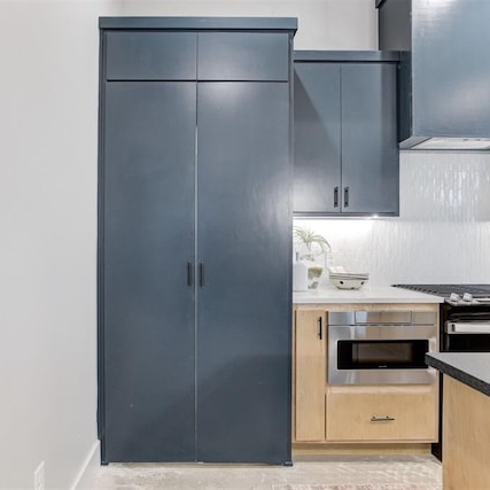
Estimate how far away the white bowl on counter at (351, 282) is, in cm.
273.2
